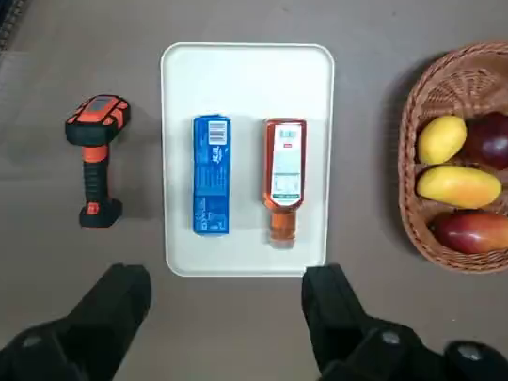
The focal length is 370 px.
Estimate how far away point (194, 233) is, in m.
0.607
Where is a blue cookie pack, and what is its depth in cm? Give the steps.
Location: (213, 176)
Edge pixels: (212, 115), (212, 233)
Size in pixels = 233 - 115 = 118 px
Actual size ≈ 17.7 cm
Depth = focal length * actual size / size in pixels = 370 * 17.7 / 118 = 55.5 cm
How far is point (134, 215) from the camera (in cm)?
60.2
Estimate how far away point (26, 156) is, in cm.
58.6
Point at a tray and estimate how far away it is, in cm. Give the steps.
Location: (248, 60)
Edge pixels: (247, 43), (247, 277)
Size in pixels = 277 - 43 = 234 px
Actual size ≈ 38.3 cm
Depth = focal length * actual size / size in pixels = 370 * 38.3 / 234 = 60.6 cm
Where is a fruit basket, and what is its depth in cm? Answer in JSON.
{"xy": [417, 212], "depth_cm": 57.3}
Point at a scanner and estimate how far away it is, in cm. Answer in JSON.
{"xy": [97, 159], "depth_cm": 49.2}
